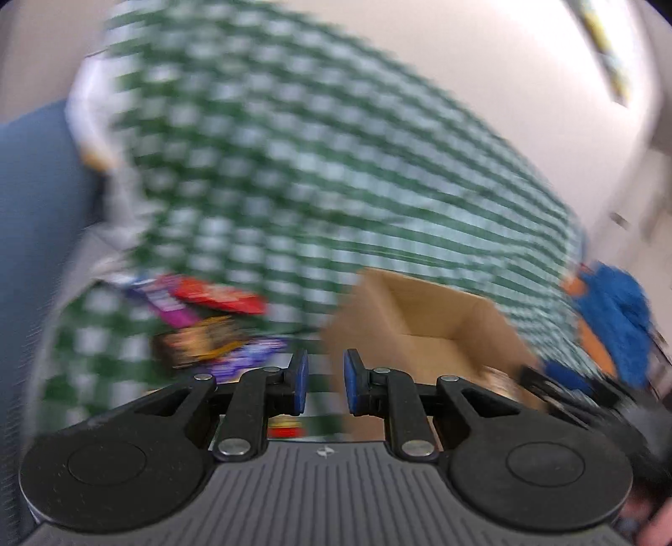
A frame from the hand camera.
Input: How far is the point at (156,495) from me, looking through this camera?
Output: 3.9 cm
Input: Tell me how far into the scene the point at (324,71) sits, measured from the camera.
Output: 47.2 cm
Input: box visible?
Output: yes
